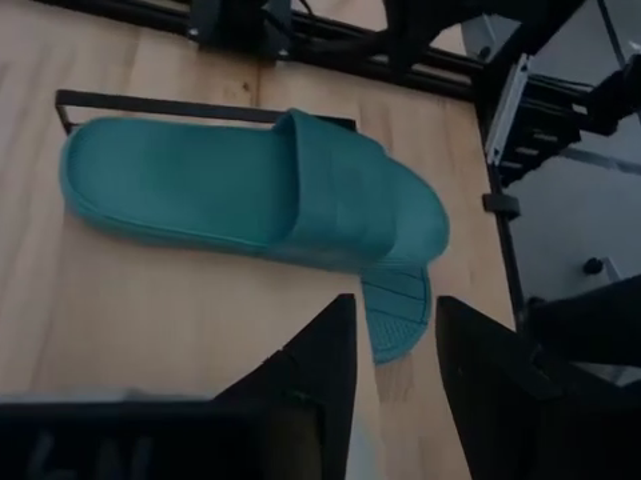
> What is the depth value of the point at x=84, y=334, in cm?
26.0cm
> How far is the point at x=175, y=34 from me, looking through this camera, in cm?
54.9cm
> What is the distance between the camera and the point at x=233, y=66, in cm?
55.4cm
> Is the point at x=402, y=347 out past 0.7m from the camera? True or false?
False
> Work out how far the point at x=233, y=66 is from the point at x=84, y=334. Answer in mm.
403mm
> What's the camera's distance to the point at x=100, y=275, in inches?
10.8in
